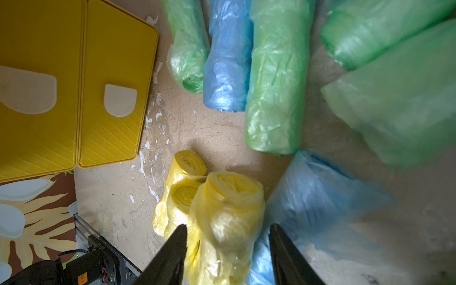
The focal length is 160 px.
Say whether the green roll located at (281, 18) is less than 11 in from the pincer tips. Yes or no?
yes
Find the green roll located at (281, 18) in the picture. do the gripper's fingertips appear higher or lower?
lower
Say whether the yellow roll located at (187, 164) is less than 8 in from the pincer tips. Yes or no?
yes
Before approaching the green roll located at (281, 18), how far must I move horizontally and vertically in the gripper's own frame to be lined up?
right: 1.2 in, then up: 4.2 in
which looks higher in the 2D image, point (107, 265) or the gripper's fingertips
the gripper's fingertips
